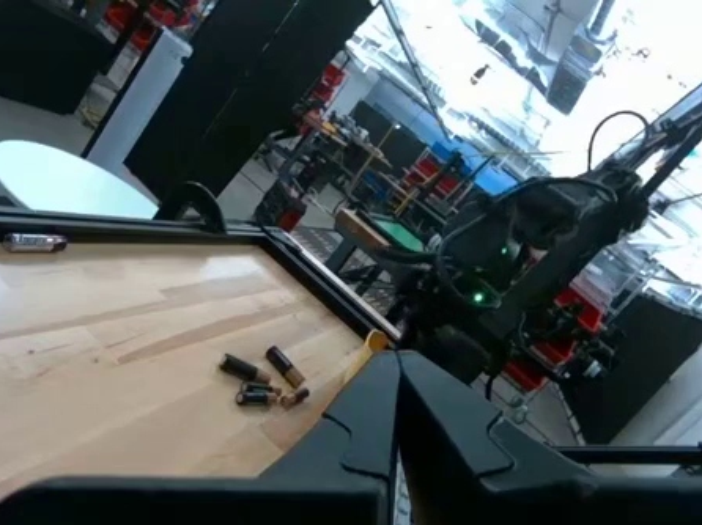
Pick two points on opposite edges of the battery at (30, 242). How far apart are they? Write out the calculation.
True size ≈ 4.9 cm
Edge pixels: (2, 242), (66, 242)
Apparent size = 66 - 2 = 64 px
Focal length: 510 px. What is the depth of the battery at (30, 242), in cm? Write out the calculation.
Depth = focal length * true size / apparent size = 510 * 4.9 / 64 = 39.0 cm
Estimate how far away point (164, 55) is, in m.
2.362
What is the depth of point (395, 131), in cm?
447.8
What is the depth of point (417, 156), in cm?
443.4
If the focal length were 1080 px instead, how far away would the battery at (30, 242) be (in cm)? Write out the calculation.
Depth = focal length * true size / apparent size = 1080 * 4.9 / 64 = 82.7 cm
